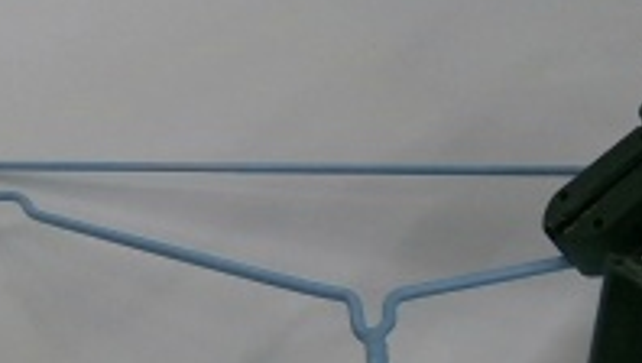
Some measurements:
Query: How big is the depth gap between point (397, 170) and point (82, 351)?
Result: 10.7 centimetres
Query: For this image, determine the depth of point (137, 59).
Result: 38.6 centimetres
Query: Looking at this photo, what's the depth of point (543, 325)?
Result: 28.2 centimetres
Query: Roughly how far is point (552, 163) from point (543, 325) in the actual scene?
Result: 10.7 centimetres
